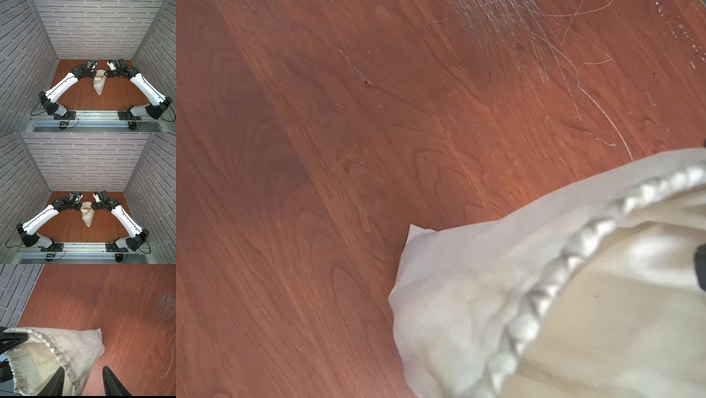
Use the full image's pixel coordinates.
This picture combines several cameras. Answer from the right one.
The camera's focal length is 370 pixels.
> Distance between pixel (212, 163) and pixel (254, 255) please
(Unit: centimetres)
about 9.8 cm
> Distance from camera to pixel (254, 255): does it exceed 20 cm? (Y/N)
Y
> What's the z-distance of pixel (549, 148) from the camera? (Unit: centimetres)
about 43.2 cm
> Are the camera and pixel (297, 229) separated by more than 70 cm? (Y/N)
N
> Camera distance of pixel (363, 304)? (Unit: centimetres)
about 35.4 cm
